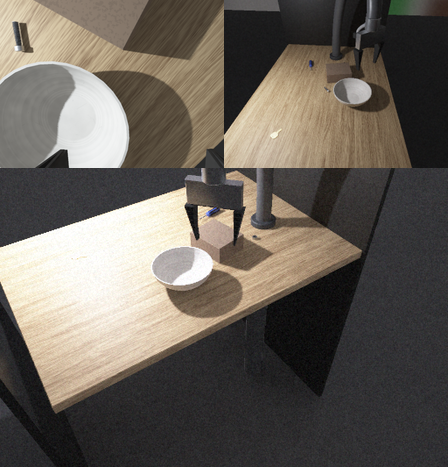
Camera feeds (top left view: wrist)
**Question:** My camera shows the bolt; should I move up or down in this frame to point straight at it?
**Answer:** up

**Question:** Identify whether the bolt is left or right of the gripper in the image.
**Answer:** left

**Question:** Looking at this frame, should the TCP go left to align with the bowl?
**Answer:** yes

**Question:** Looking down the gripper's axis, how far ahead of the tips is the bolt?
**Answer:** 5.2 in

**Question:** Along the gripper's forward direction, how far do the fingertips have left to the bowl?
**Answer:** 5.4 in

